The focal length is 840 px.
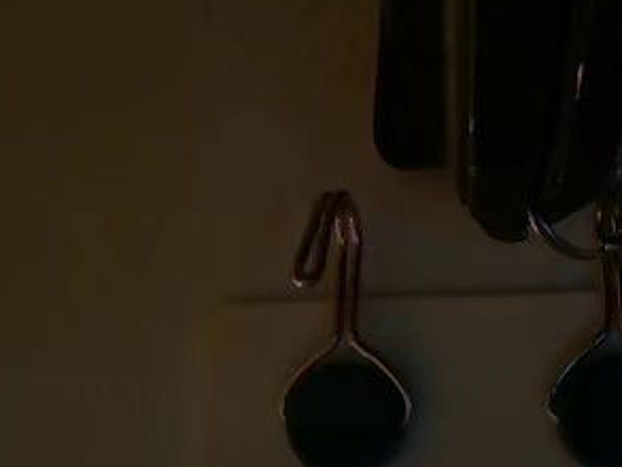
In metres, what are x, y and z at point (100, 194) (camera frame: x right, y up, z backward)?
(-0.036, 0.006, -0.159)

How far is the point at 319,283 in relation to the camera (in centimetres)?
14.5

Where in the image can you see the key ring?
(565, 236)

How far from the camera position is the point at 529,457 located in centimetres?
13.0

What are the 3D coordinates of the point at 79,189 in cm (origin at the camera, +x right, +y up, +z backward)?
(-4.0, 0.7, -16.1)

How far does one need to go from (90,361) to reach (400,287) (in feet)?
0.189

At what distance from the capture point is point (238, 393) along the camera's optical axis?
0.483 ft

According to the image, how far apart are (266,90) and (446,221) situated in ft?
0.129

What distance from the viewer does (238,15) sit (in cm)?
15.5

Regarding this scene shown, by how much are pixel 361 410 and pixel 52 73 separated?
0.084 meters

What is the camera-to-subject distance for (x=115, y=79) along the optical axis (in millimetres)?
161

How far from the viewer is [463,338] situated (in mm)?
136

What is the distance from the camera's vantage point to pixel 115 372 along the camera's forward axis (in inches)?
6.09

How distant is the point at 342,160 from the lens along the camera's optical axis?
146 mm

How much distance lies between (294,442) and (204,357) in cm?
2.2
